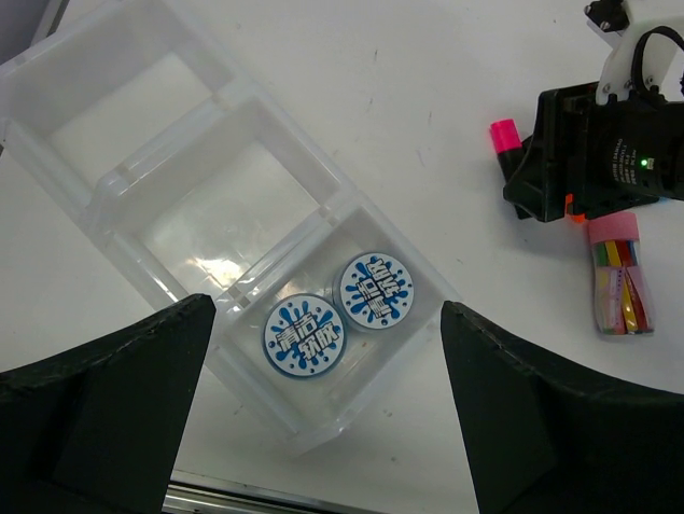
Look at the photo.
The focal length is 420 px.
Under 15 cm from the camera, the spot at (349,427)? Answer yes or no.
no

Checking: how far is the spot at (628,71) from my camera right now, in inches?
11.1 in, roughly.

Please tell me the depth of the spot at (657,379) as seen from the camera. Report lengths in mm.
Maybe 429 mm.

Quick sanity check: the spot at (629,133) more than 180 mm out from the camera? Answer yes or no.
yes

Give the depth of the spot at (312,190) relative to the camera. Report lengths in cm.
Around 38.8 cm.

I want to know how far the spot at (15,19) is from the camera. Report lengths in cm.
The depth is 39.9 cm.

